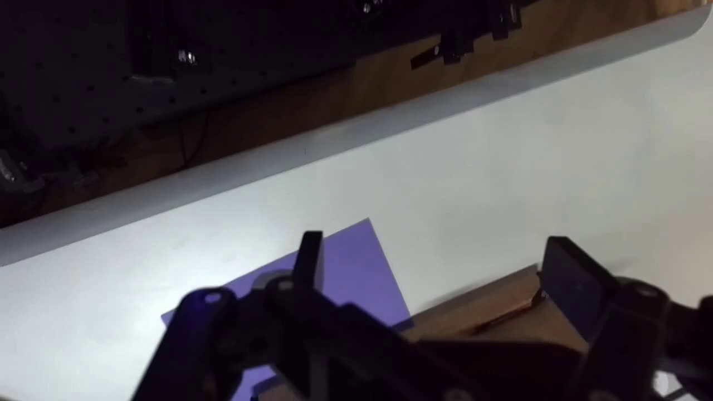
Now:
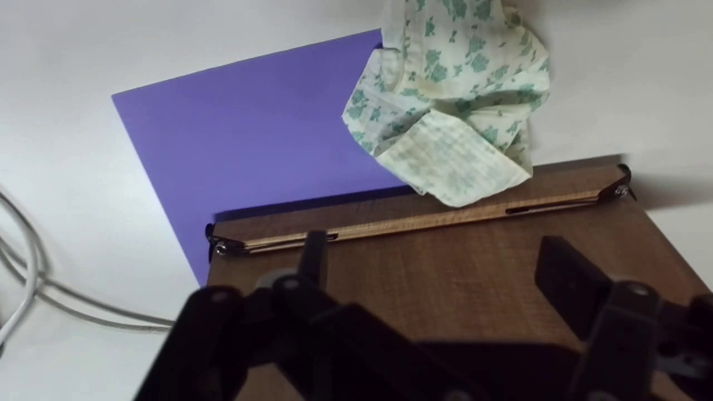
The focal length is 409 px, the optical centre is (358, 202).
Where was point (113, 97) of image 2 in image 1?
[162, 317]
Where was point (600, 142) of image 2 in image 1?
[520, 259]
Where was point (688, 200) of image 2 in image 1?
hidden
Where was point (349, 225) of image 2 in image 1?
hidden
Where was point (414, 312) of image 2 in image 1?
out of view
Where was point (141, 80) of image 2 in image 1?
hidden
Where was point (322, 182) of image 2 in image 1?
hidden
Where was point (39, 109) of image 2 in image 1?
[97, 343]
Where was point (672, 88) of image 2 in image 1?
[553, 215]
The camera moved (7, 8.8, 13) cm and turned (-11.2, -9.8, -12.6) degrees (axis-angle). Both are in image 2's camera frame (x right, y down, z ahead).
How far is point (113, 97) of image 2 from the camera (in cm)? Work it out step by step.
In image 1: (162, 317)
Lens distortion: small
Without the rotation = (162, 317) rotated by (11.2, 9.8, 12.6) degrees = (236, 196)
Parallax in x = 236 - 113 = 123 px
Pixels from centre = 236 - 358 = -122 px
Depth = (focal length * move right - pixels from centre * move ahead) / parallax = (409 * 7 - (-122) * 13) / 123 = (2863 - (-1586)) / 123 = 4449 / 123 = 36.2 cm
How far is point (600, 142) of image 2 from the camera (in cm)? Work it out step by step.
In image 1: (520, 259)
Lens distortion: small
Without the rotation = (520, 259) rotated by (11.2, 9.8, 12.6) degrees = (594, 225)
Parallax in y = 225 - 142 = 83 px
Pixels from centre = 225 - 202 = 23 px
Depth = (focal length * move down - pixels from centre * move ahead) / parallax = (409 * 8.8 - 23 * 13) / 83 = (3599.2 - 299) / 83 = 3300.2 / 83 = 39.8 cm
